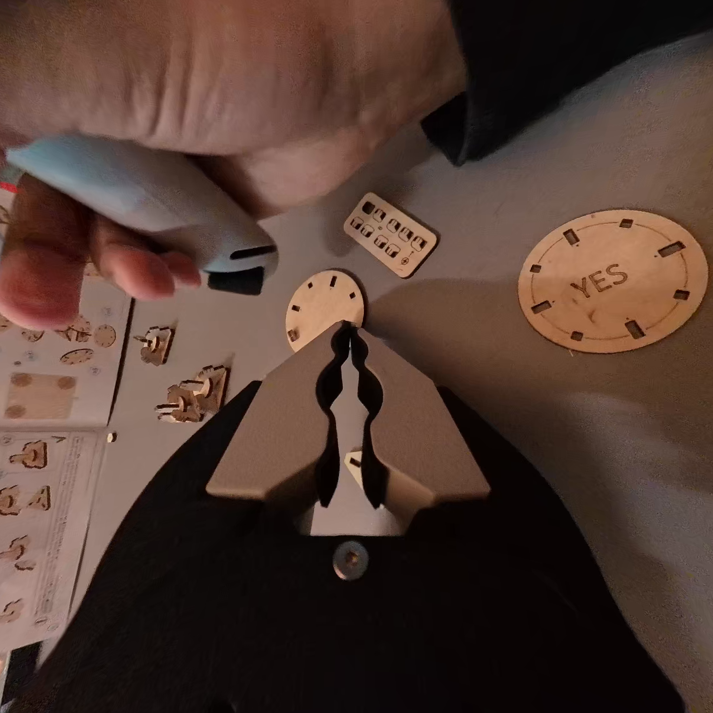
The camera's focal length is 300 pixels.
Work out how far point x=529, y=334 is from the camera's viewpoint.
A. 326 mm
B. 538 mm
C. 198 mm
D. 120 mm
D
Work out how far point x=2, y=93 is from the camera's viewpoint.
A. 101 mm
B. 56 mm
B
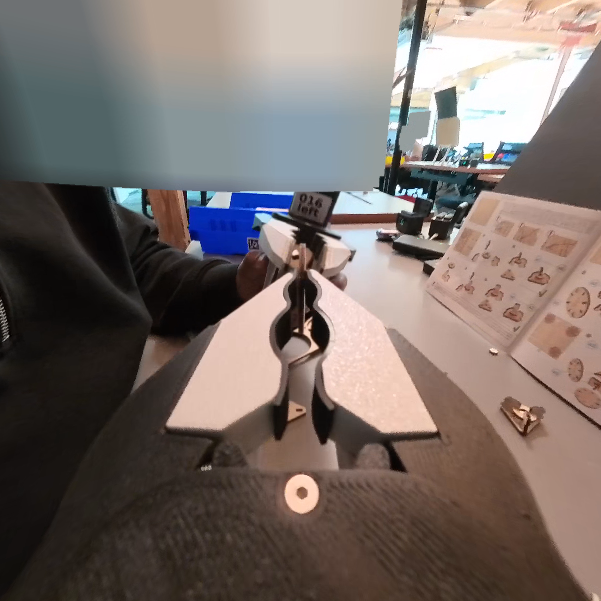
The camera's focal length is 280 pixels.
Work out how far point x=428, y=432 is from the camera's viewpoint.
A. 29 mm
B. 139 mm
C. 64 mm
C
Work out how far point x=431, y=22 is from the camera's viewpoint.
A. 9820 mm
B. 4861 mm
B
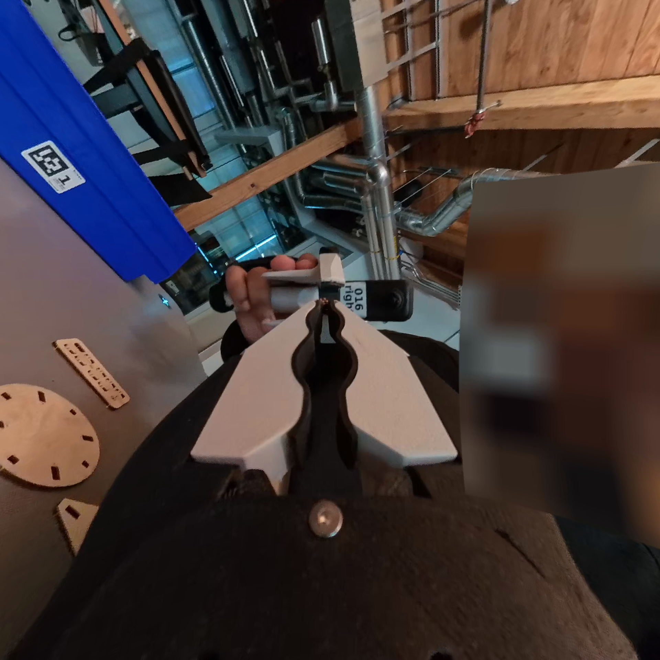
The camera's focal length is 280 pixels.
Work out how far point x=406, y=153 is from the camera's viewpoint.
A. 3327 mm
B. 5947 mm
A
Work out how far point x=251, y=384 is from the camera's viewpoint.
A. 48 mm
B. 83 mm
B
